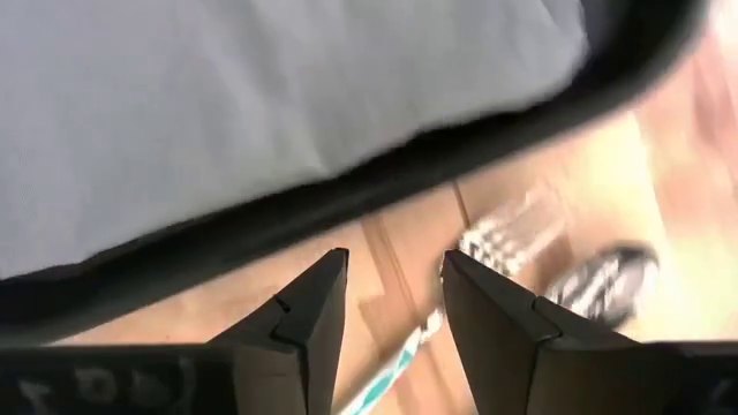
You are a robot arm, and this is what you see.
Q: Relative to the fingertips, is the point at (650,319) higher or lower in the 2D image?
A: lower
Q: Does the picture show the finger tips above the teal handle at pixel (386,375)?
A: yes
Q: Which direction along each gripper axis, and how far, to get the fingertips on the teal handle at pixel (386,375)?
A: left 1 millimetre; down 91 millimetres; forward 53 millimetres
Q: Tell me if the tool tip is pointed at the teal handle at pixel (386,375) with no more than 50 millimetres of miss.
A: no
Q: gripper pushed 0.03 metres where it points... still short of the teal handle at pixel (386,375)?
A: yes
